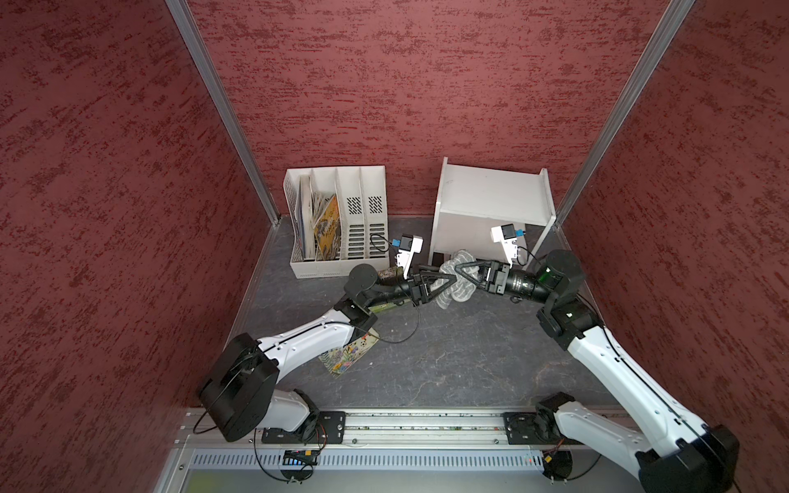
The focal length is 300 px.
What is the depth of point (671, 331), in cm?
75.2
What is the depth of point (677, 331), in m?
0.738
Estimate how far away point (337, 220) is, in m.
1.035
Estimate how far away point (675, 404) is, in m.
0.425
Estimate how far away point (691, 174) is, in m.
0.700
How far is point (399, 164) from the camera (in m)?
1.078
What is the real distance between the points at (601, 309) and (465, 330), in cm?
50.0
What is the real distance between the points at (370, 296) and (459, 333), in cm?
44.2
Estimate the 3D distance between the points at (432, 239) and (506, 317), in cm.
36.3
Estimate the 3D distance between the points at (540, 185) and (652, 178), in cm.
29.5
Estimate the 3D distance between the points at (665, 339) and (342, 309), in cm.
82.3
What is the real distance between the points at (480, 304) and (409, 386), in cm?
34.6
